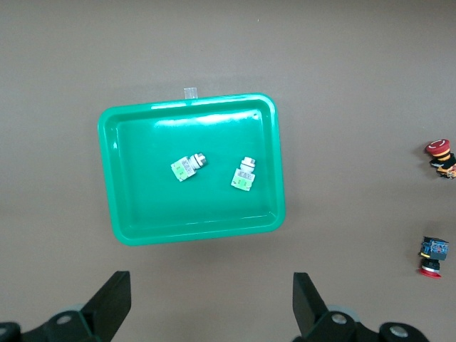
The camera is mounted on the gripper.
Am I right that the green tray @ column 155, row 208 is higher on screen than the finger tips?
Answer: yes
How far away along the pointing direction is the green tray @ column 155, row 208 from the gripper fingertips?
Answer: 38.5 cm
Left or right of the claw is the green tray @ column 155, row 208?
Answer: left
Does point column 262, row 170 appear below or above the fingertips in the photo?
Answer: above
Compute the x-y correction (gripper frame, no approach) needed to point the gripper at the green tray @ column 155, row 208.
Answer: 13.9 cm to the left, 4.0 cm down
